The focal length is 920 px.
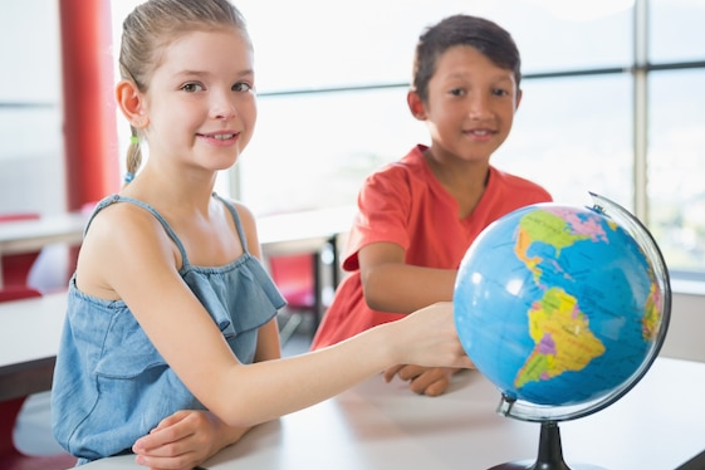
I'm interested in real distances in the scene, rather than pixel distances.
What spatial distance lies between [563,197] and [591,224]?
3568mm

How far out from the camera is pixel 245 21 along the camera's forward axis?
1.62 metres

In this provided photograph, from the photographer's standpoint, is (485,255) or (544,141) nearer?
(485,255)

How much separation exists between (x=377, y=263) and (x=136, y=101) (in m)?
0.62

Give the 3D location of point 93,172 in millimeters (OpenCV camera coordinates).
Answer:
(-2023, -486, 7173)

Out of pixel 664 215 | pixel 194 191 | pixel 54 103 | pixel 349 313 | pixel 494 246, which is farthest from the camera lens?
pixel 54 103

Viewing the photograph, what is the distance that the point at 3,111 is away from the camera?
667 cm

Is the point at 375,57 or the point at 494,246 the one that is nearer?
the point at 494,246

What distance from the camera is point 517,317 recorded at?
106 centimetres

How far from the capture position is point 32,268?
5419 mm

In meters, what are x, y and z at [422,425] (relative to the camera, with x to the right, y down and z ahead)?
(0.11, 0.31, 1.48)

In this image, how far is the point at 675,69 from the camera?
12.8ft

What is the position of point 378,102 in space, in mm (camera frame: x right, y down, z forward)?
(156, -786, 5419)

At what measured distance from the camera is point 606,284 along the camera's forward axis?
1.05m

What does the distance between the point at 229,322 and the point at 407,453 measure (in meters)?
0.36

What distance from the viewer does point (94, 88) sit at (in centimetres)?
713

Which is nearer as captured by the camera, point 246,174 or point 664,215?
point 664,215

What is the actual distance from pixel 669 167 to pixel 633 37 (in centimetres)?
60

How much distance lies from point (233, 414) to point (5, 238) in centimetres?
355

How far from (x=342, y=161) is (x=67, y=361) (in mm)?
4351

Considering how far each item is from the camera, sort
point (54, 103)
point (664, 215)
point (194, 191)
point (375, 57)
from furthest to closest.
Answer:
point (54, 103), point (375, 57), point (664, 215), point (194, 191)

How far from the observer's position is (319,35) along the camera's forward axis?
5.75 m

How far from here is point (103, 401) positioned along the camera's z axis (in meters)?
1.51
